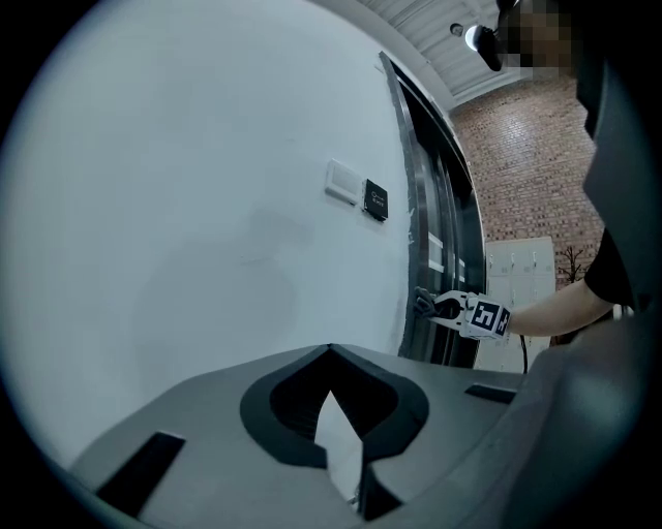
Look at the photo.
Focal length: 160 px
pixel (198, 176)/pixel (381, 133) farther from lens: pixel (381, 133)
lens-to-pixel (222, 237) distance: 20.0 centimetres
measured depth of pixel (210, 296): 18.5 centimetres
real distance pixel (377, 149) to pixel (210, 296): 55.1 centimetres
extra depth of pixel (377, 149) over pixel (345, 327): 11.1 centimetres
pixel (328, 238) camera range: 29.6 centimetres
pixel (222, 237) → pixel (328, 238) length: 18.0 centimetres
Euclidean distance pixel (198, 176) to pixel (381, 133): 55.4 centimetres
